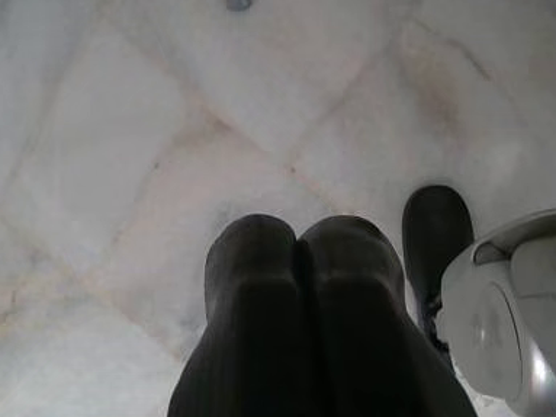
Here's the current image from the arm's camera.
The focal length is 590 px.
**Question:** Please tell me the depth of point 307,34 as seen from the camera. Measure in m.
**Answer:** ~0.627 meters

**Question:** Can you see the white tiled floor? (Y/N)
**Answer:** Y

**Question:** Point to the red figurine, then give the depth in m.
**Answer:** Red figurine not found

